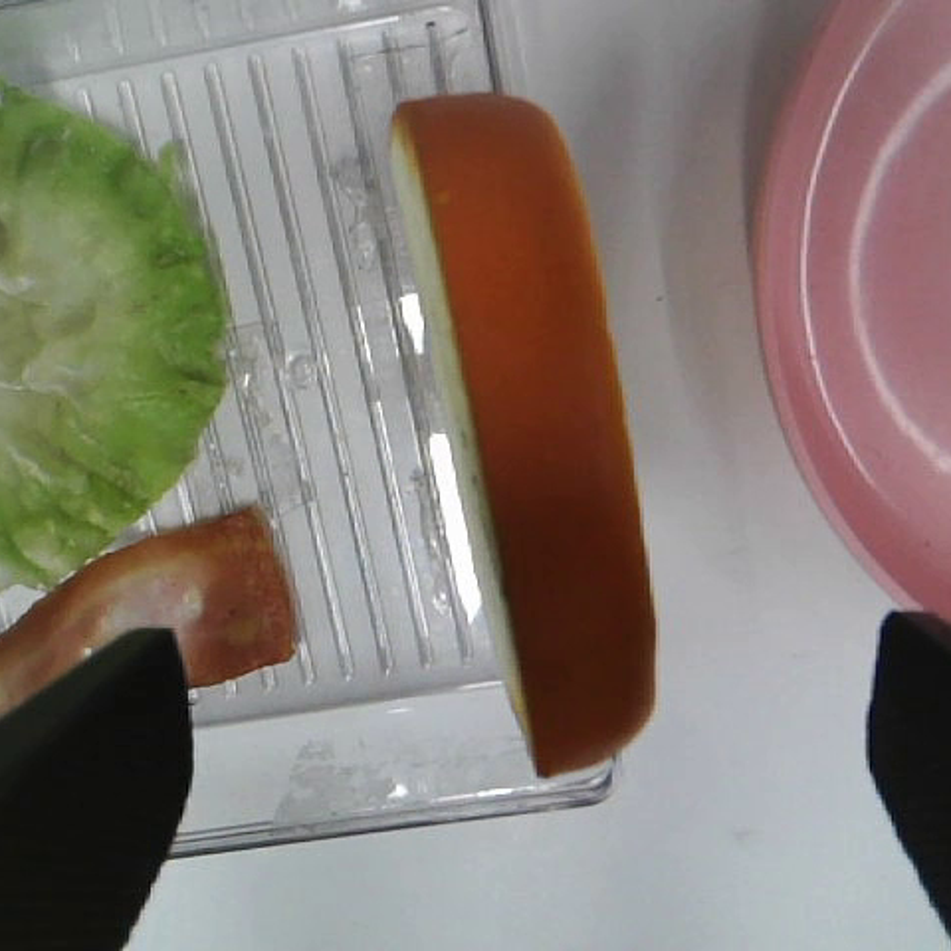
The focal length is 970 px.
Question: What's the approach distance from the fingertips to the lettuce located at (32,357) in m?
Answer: 0.120 m

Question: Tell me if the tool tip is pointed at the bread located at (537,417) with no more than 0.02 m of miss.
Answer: nope

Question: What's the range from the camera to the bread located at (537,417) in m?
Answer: 0.112 m

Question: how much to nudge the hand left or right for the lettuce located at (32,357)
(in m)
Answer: 0.112 m to the left

